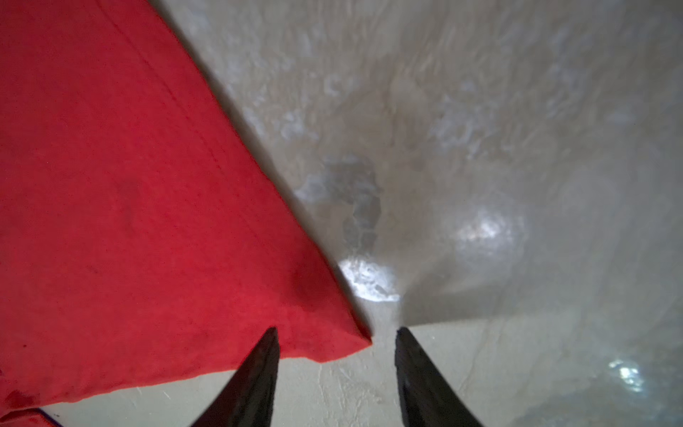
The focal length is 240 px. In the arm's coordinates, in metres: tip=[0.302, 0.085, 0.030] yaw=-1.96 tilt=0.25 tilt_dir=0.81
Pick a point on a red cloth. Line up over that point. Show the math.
Red cloth: at (160, 255)
Going straight down, the gripper lands at: (341, 322)
Error right in the image ≈ -0.090 m
Error up in the image ≈ 0.021 m
Image right, in the arm's axes = (cos(yaw), sin(yaw)) = (cos(-1.96), sin(-1.96)) = (-0.379, -0.925)
Image up, in the arm's axes = (-sin(yaw), cos(yaw)) = (0.925, -0.379)
Move = error right × image right + error up × image up = -0.090 × (-0.379, -0.925) + 0.021 × (0.925, -0.379) = (0.054, 0.075) m
Target = tip + move = (0.302, 0.085) + (0.054, 0.075) = (0.356, 0.160) m
Distance to move = √(0.054² + 0.075²) = 0.092 m
Lined up already (within 0.02 m)? 0.092 ≥ 0.02, so no
